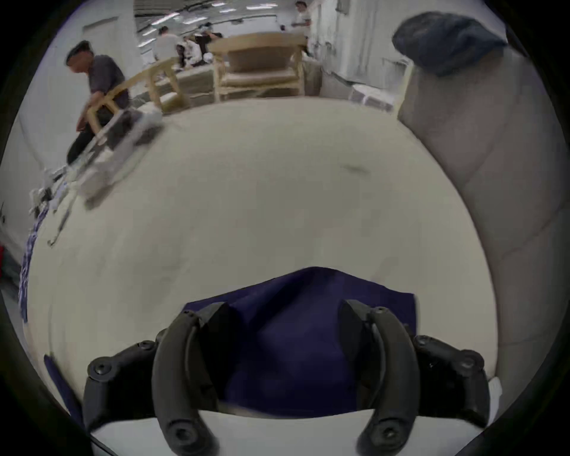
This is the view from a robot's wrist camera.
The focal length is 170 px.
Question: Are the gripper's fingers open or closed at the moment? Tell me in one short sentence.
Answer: The gripper is open, with a wide gap between its fingers.

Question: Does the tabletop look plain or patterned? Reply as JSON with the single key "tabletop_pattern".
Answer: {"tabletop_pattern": "plain"}

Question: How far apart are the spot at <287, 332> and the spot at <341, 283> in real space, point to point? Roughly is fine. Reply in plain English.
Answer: ~61 mm

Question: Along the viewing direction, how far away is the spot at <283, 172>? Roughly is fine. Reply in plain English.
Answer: The camera is 209 mm from the spot at <283, 172>.

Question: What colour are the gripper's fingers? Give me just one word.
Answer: Black

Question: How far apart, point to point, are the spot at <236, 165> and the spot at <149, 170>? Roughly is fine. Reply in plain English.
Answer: Looks like 166 mm.

